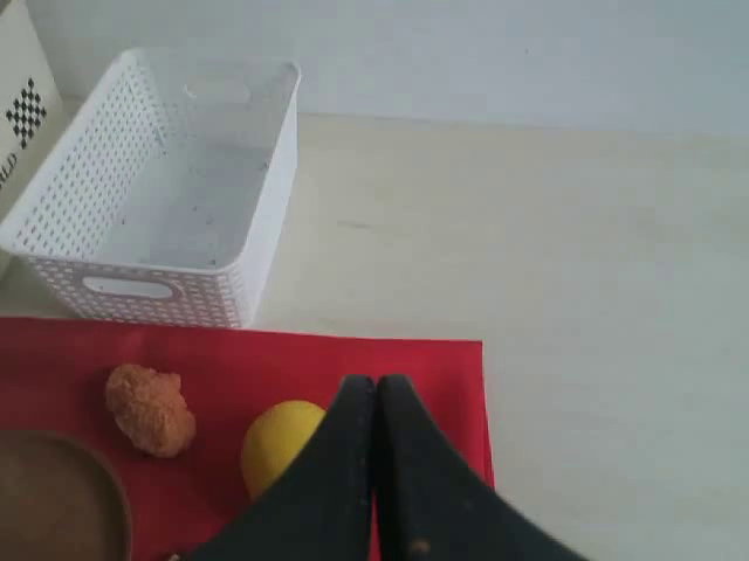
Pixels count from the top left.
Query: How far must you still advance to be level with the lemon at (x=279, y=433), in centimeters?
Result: roughly 15.0 cm
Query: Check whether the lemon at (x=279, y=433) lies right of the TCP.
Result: no
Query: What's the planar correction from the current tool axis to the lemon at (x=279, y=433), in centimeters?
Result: left by 4.8 cm, down by 11.8 cm
